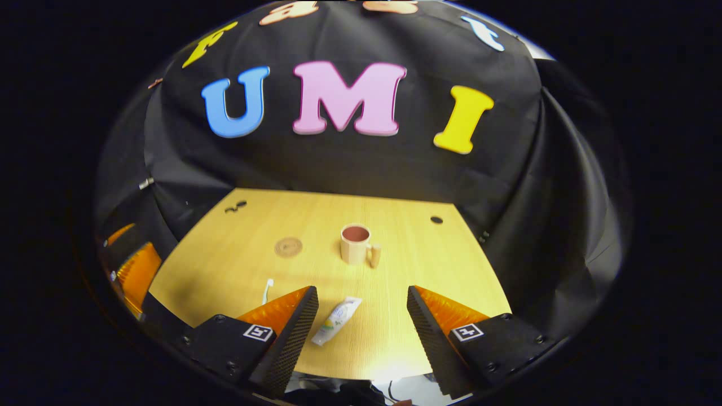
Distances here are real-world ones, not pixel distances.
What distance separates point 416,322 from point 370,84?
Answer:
I get 62.5 centimetres.
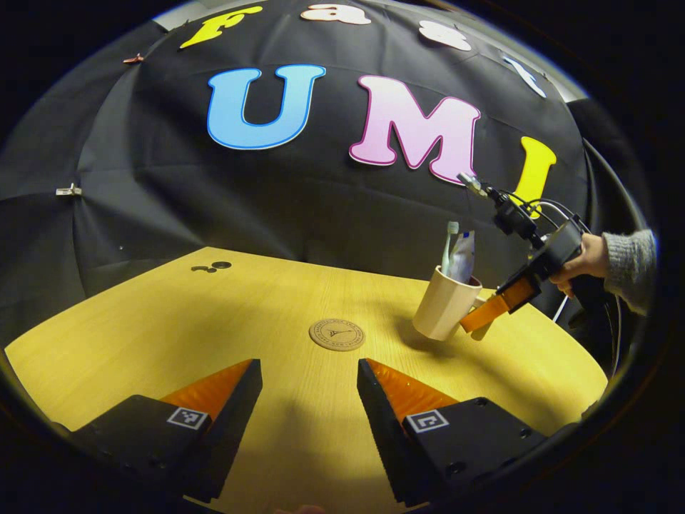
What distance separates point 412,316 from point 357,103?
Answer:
I get 57.7 centimetres.
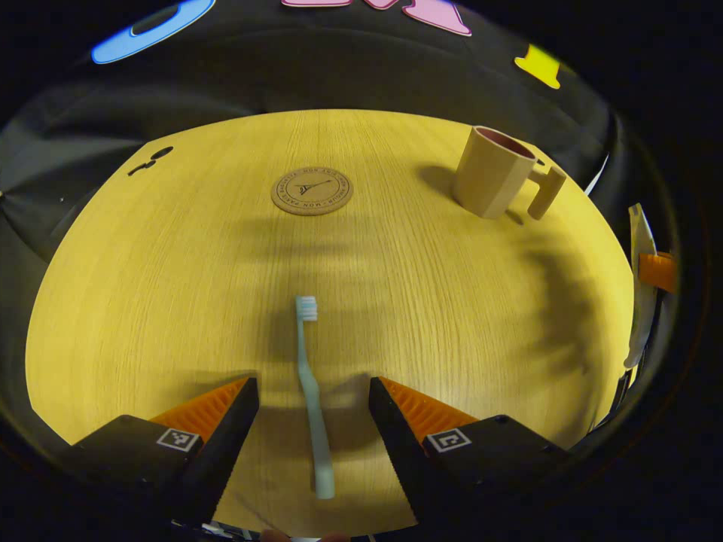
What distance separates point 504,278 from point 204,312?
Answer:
I get 28.2 centimetres.
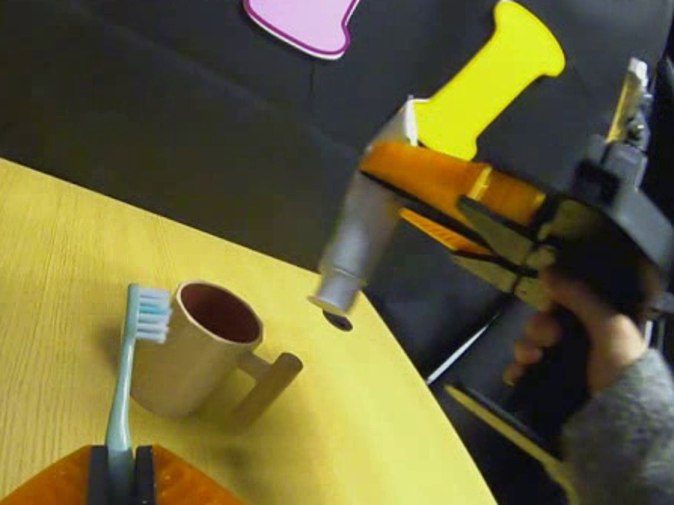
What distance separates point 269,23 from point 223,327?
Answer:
I get 39.3 centimetres.
